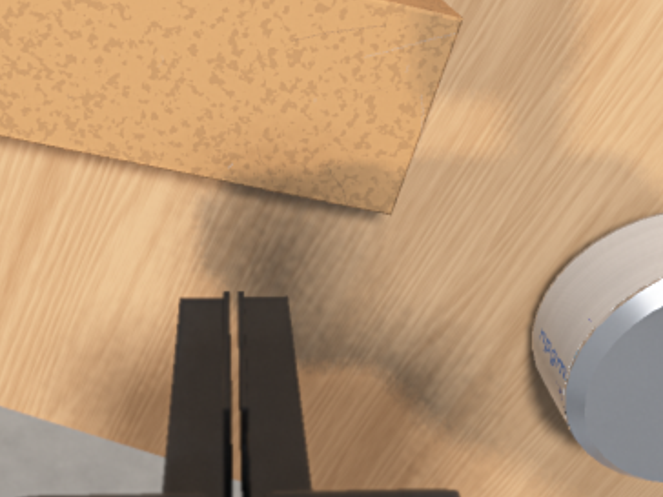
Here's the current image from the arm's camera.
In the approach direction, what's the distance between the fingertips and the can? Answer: In the gripper's forward direction, the gap from the tips to the can measures 0.081 m.
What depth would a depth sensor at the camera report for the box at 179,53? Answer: The box has a depth from the camera of 0.176 m.
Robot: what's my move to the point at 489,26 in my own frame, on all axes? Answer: In gripper coordinates, the offset from the fingertips to the point at 489,26 is 0.071 m to the right, 0.008 m up and 0.120 m forward.
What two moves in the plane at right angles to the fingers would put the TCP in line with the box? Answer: For a straight-on approach to the box, shift the end effector 0.012 m to the left and 0.008 m up.
